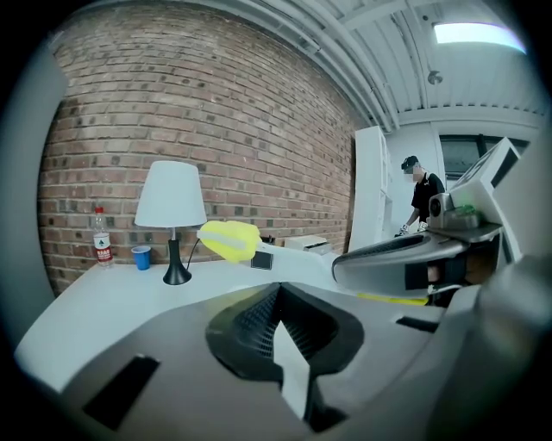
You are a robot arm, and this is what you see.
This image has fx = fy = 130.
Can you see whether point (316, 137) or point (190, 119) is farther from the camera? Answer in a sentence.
Between point (316, 137) and point (190, 119), the object deeper in the scene is point (316, 137).
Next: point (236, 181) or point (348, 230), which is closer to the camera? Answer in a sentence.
Of point (236, 181) and point (348, 230), the lower depth value goes to point (236, 181).
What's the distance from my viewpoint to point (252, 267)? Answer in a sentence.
Measured from the camera, point (252, 267) is 51.5 cm away.
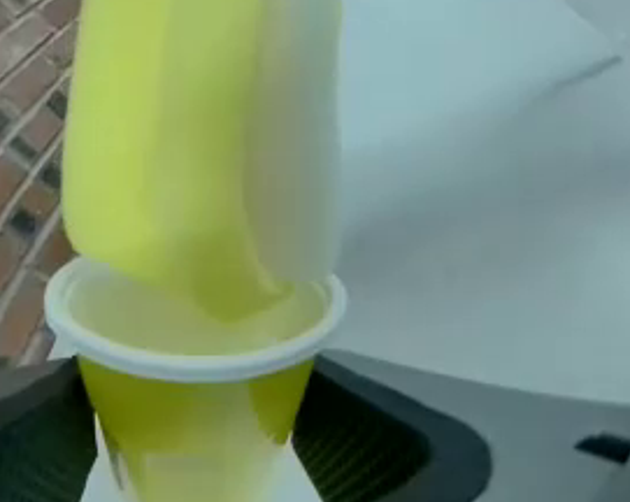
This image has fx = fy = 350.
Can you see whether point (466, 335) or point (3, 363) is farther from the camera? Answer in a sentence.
Between point (466, 335) and point (3, 363), the object deeper in the scene is point (3, 363).
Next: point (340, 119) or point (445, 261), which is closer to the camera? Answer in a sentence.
Of point (340, 119) and point (445, 261), the lower depth value goes to point (445, 261).
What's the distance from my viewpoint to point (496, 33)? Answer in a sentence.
Measured from the camera, point (496, 33) is 31.2 cm away.
